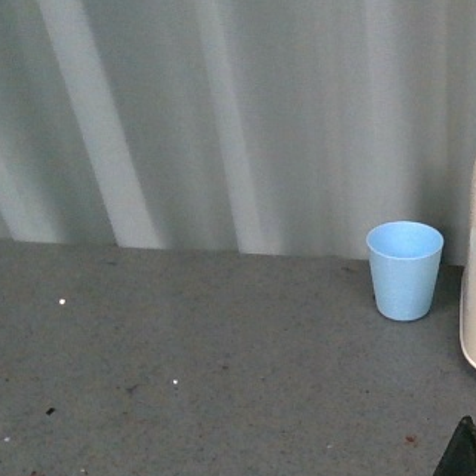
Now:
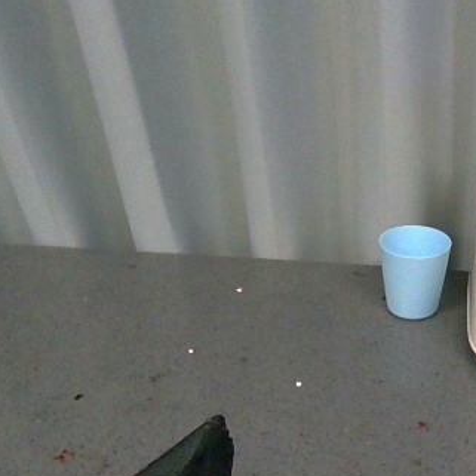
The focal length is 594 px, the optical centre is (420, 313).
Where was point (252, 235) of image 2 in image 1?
[237, 228]
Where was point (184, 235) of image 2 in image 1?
[166, 229]
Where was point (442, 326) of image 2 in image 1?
[434, 328]
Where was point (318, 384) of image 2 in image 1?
[302, 395]
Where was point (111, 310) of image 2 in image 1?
[89, 313]
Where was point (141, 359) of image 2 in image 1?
[118, 368]
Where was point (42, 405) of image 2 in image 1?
[12, 420]
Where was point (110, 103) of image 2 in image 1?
[81, 92]
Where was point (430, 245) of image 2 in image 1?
[421, 244]
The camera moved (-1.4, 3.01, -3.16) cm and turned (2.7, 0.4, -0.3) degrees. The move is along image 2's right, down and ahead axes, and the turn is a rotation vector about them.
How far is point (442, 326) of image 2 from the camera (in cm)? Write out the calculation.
Match in image 1: (434, 328)
Lens distortion: small
Corrected for the turn = (434, 328) rotated by (-2.7, -0.4, 0.3) degrees = (430, 356)
Disparity in y = 356 − 326 = 30 px
Pixels from centre = 356 − 313 = 43 px
Depth = (focal length × move down − pixels from centre × move ahead) ÷ disparity = (594 × 3.01 − 43 × (-3.16)) ÷ 30 = (1787.94 − (-135.88)) ÷ 30 = 1923.82 ÷ 30 = 64.1 cm
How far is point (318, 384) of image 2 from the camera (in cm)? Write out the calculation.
Match in image 1: (302, 395)
Lens distortion: small
Corrected for the turn = (302, 395) rotated by (-2.7, -0.4, 0.3) degrees = (296, 423)
Disparity in y = 423 − 384 = 39 px
Pixels from centre = 423 − 313 = 110 px
Depth = (focal length × move down − pixels from centre × move ahead) ÷ disparity = (594 × 3.01 − 110 × (-3.16)) ÷ 39 = (1787.94 − (-347.6)) ÷ 39 = 2135.54 ÷ 39 = 54.8 cm
